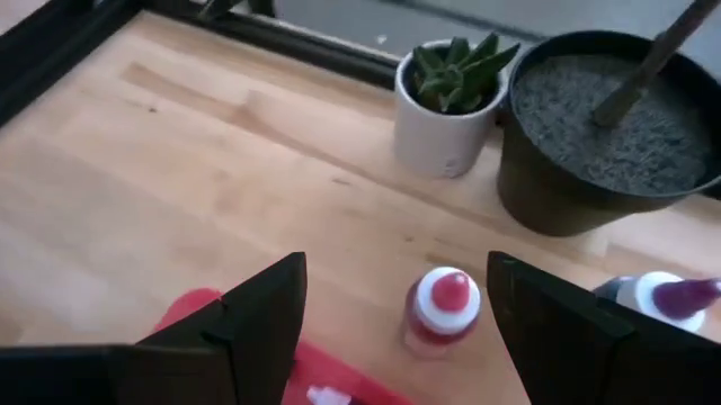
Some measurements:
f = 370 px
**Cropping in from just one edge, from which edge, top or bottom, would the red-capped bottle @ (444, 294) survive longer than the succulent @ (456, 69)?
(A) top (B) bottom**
A

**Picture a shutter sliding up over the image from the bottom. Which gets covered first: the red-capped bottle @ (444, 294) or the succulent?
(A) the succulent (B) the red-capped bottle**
B

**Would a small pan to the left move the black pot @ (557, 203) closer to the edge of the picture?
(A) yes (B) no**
A

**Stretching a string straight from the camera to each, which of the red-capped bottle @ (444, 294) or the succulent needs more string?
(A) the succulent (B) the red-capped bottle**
A

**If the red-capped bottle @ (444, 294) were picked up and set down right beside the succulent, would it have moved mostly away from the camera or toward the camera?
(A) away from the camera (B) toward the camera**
A

